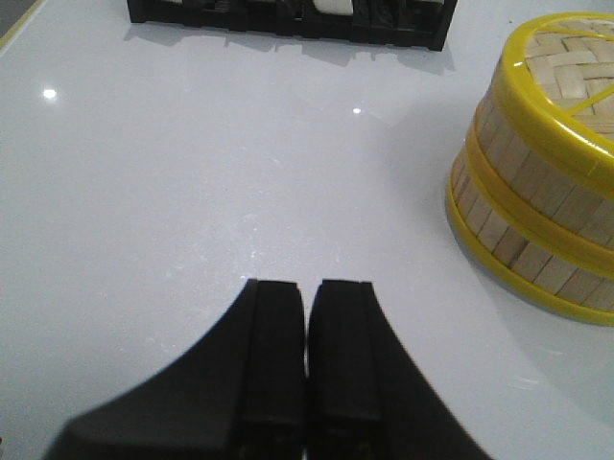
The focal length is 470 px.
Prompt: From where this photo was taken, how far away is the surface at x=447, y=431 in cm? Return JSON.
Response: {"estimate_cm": 7.0}

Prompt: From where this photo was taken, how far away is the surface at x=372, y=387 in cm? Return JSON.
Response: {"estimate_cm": 7.9}

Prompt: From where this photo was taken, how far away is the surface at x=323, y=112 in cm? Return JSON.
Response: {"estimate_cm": 51.5}

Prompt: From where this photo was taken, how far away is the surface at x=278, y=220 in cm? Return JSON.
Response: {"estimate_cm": 40.5}

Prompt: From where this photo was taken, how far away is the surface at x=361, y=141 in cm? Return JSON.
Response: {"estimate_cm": 48.8}

